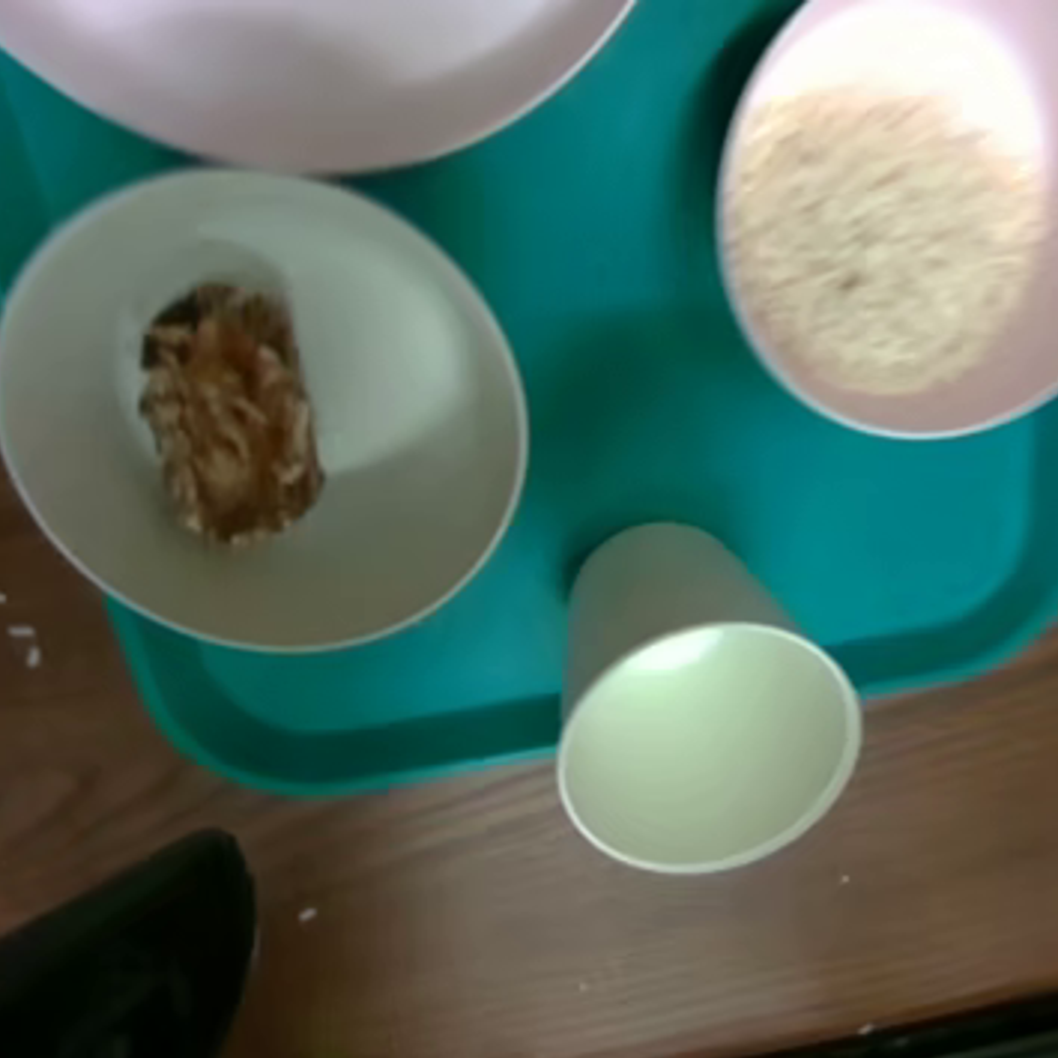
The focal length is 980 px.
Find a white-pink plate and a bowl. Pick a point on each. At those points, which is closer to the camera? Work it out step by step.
White-pink plate: pixel (273, 85), depth ≈ 23.4 cm
Bowl: pixel (413, 387), depth ≈ 26.5 cm
Depths: 23.4 < 26.5
Closer to the camera: white-pink plate
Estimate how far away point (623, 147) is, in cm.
26.2
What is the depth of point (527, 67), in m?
0.237
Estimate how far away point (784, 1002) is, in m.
0.423
